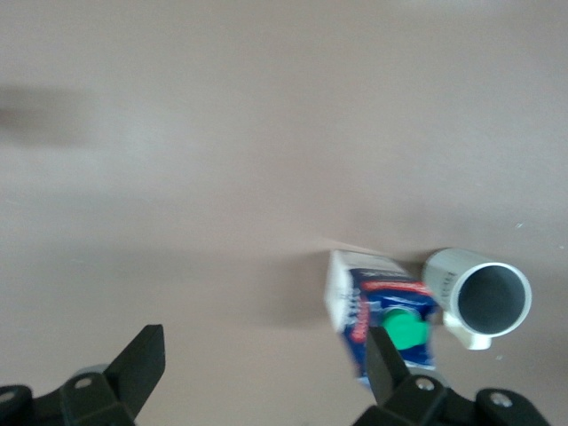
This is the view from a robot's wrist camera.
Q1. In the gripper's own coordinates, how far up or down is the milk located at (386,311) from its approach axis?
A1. down 2.2 centimeters

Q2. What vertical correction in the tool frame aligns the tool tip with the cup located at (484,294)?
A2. down 5.7 centimeters

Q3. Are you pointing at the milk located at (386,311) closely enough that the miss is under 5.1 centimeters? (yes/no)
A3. no

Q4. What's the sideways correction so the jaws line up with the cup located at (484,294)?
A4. right 25.6 centimeters

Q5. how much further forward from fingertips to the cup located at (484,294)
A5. ~25.9 centimeters

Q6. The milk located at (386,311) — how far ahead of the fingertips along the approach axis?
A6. ~10.6 centimeters

